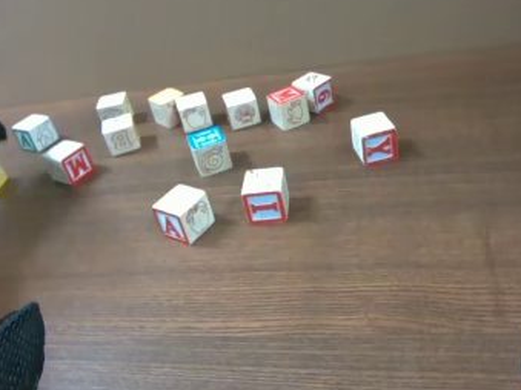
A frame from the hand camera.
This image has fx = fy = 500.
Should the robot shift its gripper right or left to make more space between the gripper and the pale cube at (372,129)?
left
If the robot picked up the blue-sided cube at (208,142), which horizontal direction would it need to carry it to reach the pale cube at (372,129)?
right
